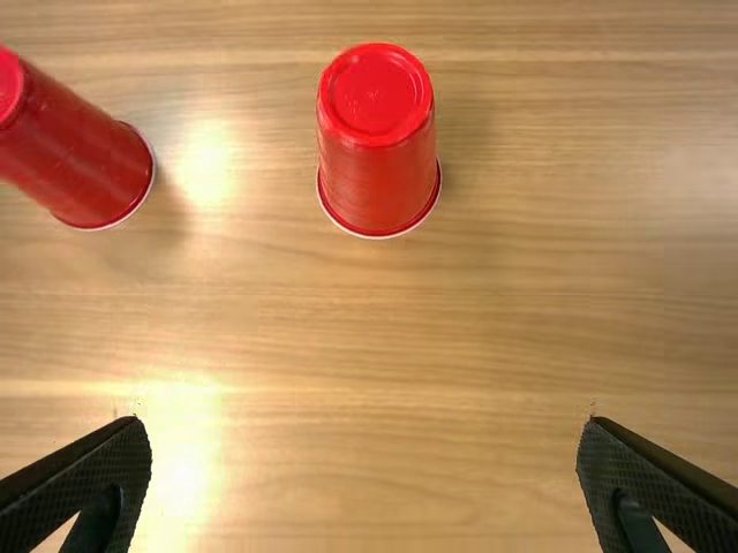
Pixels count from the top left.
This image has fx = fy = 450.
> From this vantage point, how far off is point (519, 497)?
301mm
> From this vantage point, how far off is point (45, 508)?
66mm
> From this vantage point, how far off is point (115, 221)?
349mm
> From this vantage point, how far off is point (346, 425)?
315mm
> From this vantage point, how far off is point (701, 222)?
330mm
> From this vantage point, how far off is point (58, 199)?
313mm
